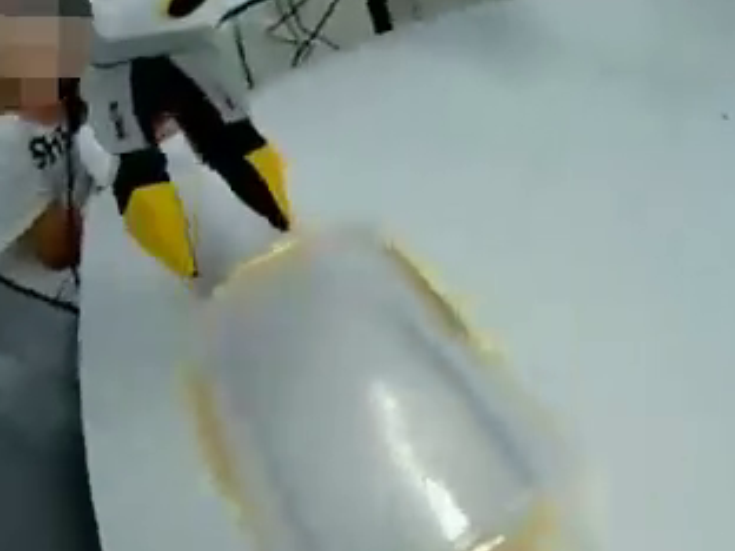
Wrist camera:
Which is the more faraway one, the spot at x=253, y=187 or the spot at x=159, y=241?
the spot at x=253, y=187
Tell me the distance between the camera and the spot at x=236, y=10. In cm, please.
~59.0 cm
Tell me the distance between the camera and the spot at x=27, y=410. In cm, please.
~32.3 cm
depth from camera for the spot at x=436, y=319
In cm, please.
~28.7 cm
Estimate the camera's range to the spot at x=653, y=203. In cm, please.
~30.9 cm
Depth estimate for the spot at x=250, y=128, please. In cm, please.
~27.5 cm
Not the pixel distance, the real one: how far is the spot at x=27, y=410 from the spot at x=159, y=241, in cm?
~23.4 cm
